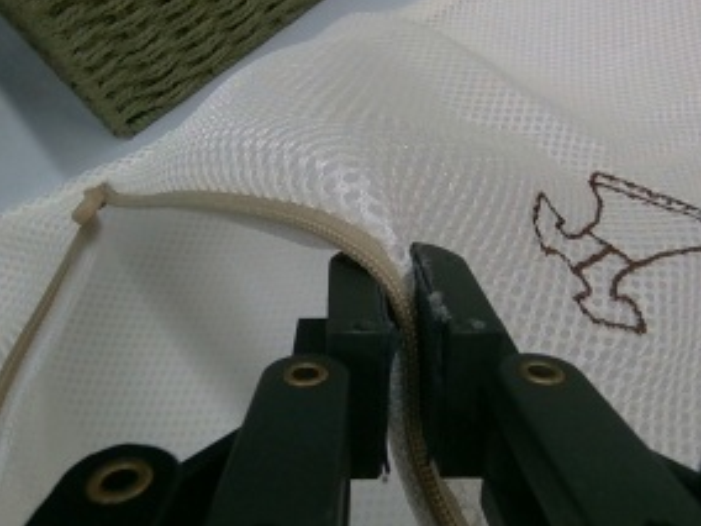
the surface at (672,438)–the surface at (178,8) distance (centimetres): 28
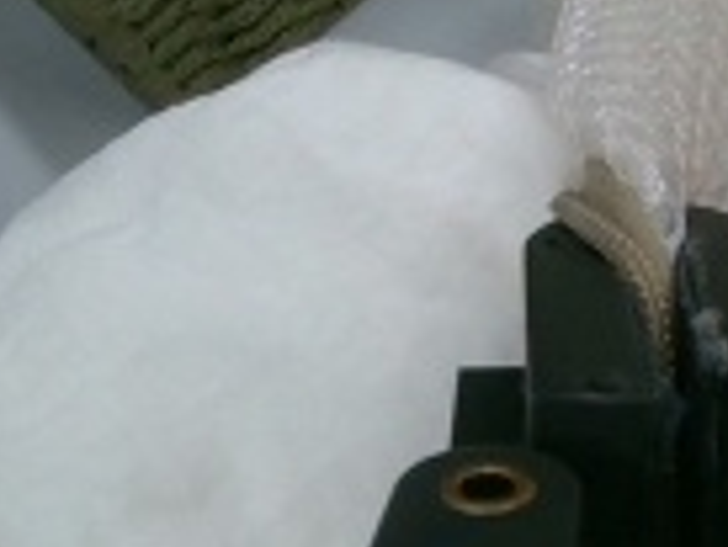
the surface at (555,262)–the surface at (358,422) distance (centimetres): 4
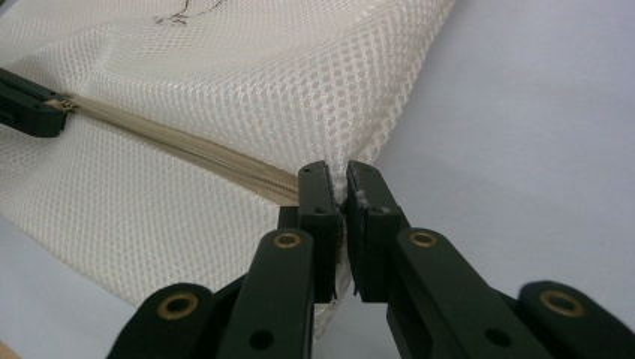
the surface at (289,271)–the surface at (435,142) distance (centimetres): 14
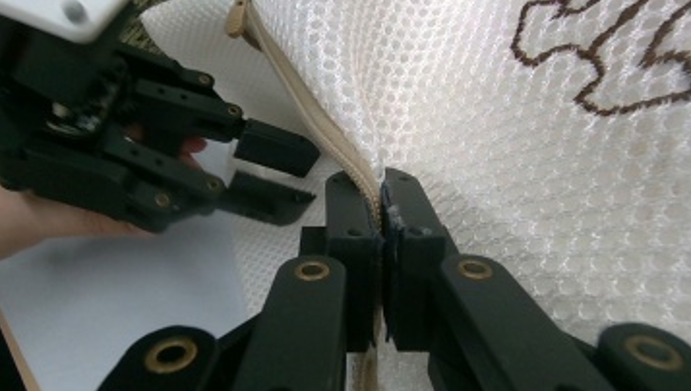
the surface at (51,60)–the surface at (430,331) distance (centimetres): 15
